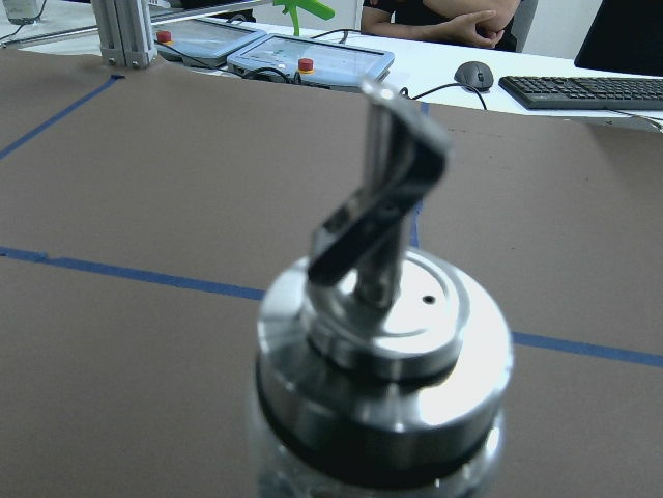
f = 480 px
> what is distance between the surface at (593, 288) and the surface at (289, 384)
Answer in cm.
34.6 cm
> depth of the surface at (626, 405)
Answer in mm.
285 mm
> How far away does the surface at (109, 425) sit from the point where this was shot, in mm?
252 mm
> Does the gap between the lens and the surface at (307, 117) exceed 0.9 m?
no
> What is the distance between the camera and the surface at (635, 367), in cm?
30.7 cm
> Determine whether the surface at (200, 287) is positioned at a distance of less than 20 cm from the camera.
no
